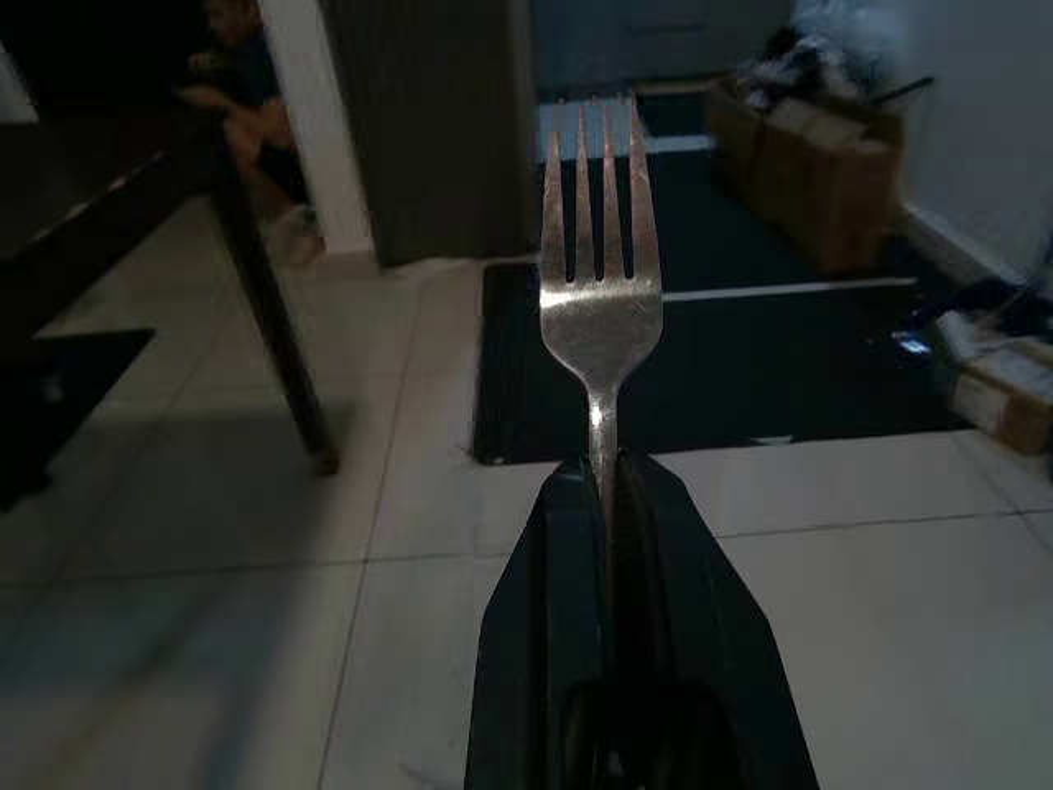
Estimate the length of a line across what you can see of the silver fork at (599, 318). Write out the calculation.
Actual size ≈ 2.2 cm
Endpoints: (542, 321), (662, 315)
Size in the image = √((662 - 542)² + (321 - 315)²) = 120 px
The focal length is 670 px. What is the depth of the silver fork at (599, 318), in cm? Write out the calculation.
Depth = focal length × actual size / size in the image = 670 × 2.2 / 120 = 12.3 cm
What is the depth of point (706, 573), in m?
0.076
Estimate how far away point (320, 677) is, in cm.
90.5
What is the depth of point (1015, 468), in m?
1.109
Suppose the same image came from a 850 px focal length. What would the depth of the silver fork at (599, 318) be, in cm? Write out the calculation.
Depth = focal length × actual size / size in the image = 850 × 2.2 / 120 = 15.6 cm
